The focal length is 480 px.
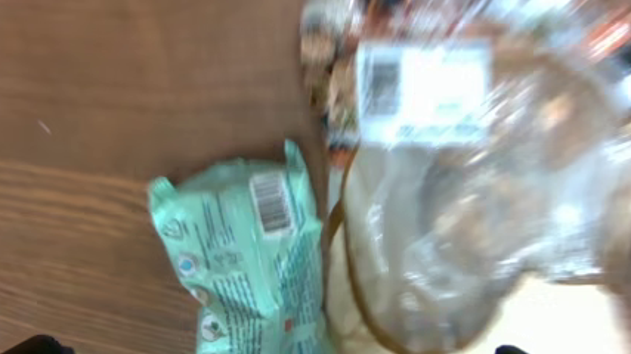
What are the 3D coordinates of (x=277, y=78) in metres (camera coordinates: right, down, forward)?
(-0.019, -0.047, 0.231)

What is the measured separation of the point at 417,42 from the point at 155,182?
144 mm

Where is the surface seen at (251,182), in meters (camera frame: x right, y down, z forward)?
(-0.029, 0.002, 0.218)

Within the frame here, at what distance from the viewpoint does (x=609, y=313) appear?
200mm

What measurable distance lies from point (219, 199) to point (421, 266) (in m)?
0.094

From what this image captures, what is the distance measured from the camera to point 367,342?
218mm

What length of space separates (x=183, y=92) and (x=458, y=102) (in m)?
0.131

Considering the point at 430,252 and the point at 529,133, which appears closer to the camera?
the point at 529,133

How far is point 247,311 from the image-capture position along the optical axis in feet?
0.733

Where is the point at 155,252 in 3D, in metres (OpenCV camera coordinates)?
(-0.086, 0.041, 0.250)

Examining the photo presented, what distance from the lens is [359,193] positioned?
21.1 cm

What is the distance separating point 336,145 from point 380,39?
1.84 inches

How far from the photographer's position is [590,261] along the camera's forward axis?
19.8cm

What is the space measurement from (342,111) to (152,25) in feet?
0.357

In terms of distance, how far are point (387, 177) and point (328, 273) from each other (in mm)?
53

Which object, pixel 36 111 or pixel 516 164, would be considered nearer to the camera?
pixel 516 164

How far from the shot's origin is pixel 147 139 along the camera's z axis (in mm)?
243

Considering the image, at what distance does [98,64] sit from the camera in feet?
0.793

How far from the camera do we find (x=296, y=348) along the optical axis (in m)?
0.209

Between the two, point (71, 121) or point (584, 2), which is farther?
point (71, 121)

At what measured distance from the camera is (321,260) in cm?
22.0
